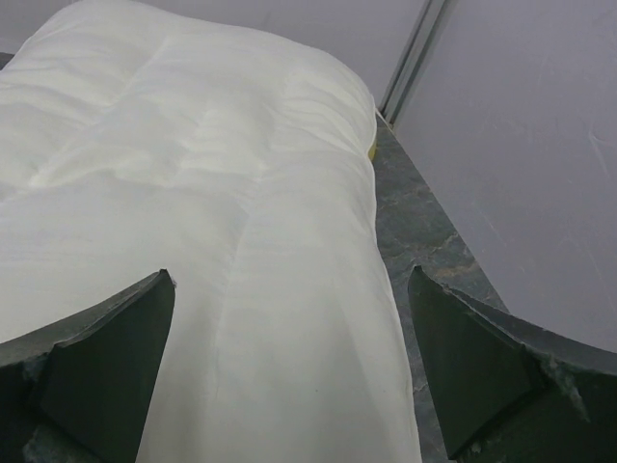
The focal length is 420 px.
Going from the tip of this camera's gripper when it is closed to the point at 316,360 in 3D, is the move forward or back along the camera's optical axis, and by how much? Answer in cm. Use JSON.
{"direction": "forward", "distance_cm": 3.9}

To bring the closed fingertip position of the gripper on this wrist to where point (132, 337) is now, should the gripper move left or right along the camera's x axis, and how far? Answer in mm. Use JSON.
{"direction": "left", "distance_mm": 40}

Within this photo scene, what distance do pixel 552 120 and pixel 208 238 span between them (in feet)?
1.127

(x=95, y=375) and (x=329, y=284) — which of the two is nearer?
(x=95, y=375)

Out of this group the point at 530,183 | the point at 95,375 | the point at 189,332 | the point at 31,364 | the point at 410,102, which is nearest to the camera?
the point at 31,364

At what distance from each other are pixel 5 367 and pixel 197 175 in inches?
8.79

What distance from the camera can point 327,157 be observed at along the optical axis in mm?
330

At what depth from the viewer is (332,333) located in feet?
0.664

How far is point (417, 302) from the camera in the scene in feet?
0.458

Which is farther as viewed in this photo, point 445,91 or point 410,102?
point 410,102

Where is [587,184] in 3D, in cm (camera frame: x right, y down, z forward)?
(23.7, -4.0, 35.9)

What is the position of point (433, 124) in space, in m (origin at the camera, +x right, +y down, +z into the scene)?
(0.164, -0.140, 0.554)

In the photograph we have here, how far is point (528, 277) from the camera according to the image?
0.406 metres

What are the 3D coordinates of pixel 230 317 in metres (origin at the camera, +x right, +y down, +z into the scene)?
(-0.037, 0.041, 0.197)

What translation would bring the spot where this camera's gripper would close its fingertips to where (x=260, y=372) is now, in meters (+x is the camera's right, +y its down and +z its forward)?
(-0.014, 0.044, 0.030)

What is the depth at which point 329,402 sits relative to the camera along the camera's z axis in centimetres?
17.5

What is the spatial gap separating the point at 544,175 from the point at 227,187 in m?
0.303

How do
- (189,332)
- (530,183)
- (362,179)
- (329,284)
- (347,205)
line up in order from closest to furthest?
(189,332) < (329,284) < (347,205) < (362,179) < (530,183)

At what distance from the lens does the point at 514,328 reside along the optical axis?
0.093 m

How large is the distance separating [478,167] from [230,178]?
1.023 feet

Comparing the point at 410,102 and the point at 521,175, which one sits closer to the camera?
the point at 521,175

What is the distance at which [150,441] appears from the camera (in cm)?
15.2

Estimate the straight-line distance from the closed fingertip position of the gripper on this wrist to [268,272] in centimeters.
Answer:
7.7

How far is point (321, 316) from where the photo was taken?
20.8 centimetres

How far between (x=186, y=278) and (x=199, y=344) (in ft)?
0.124

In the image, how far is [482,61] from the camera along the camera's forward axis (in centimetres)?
47.9

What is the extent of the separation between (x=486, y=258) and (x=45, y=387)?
0.441 m
